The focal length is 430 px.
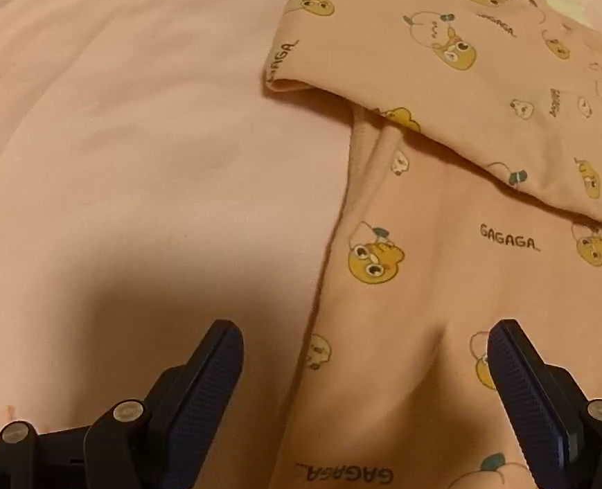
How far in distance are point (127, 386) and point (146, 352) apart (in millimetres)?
13

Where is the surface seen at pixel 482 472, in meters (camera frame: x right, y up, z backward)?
(0.061, -0.083, -0.127)

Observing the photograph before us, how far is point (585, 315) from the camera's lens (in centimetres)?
15.9

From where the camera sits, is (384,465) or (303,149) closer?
(384,465)

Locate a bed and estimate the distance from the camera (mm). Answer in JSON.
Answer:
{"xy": [95, 32], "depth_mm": 176}

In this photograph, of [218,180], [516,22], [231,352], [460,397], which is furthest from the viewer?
[516,22]

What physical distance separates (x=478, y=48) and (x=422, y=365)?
18.5cm

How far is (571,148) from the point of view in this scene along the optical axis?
7.72 inches

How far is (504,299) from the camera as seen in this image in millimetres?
157

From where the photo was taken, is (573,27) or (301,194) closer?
(301,194)

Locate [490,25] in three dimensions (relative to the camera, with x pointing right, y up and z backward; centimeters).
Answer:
(12.0, 14.3, -23.2)

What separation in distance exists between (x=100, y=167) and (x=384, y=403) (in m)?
0.14

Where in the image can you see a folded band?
(483,66)

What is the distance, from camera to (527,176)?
175 mm

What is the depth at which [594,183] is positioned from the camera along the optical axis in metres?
0.19

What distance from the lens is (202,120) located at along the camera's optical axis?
169 millimetres

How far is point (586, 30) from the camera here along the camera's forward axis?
265mm

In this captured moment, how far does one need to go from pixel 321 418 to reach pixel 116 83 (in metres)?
0.16

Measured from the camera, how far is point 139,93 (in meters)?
0.17

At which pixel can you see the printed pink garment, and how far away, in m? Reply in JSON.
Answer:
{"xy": [510, 267], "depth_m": 0.163}
